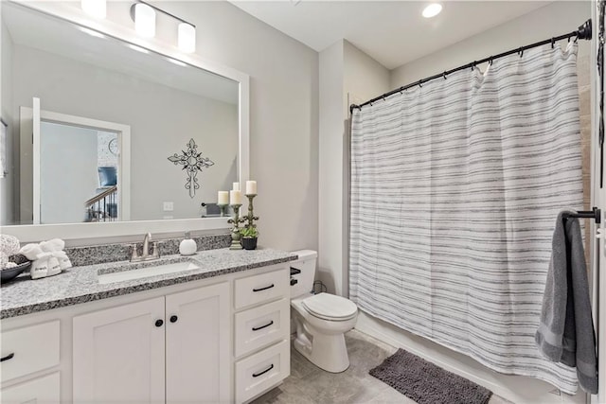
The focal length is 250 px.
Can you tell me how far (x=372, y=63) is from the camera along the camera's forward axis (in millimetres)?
2572

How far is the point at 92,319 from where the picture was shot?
918 millimetres

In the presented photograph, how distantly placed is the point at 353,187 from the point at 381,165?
12.6 inches

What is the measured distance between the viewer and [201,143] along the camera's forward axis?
1.72 meters

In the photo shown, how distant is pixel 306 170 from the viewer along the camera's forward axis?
235 cm

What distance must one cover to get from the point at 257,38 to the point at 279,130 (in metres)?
0.72

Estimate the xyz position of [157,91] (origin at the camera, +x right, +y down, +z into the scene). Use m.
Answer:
(-0.90, -0.68, 1.56)

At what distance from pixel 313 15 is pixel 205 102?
3.59ft

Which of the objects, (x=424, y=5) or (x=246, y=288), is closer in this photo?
(x=246, y=288)

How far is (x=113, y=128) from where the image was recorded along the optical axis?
1.40 metres

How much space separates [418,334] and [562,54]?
185cm

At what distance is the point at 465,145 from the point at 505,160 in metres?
0.24

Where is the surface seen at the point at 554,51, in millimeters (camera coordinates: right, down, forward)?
(1276, -764, 1283)

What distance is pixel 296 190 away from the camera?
7.45 feet

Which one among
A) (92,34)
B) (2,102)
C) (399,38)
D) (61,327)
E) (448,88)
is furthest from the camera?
(399,38)

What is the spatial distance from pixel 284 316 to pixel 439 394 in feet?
3.49

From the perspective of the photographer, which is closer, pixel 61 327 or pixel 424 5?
pixel 61 327

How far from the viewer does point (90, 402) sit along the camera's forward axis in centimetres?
91

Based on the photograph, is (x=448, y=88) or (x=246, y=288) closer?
(x=246, y=288)

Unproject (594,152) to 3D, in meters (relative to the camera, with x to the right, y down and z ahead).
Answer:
(1.22, -0.21, 1.06)

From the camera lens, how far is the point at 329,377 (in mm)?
1699

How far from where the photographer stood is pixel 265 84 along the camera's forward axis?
6.73ft

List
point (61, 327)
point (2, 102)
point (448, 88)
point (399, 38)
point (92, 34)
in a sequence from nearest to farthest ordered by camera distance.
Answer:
1. point (61, 327)
2. point (2, 102)
3. point (92, 34)
4. point (448, 88)
5. point (399, 38)
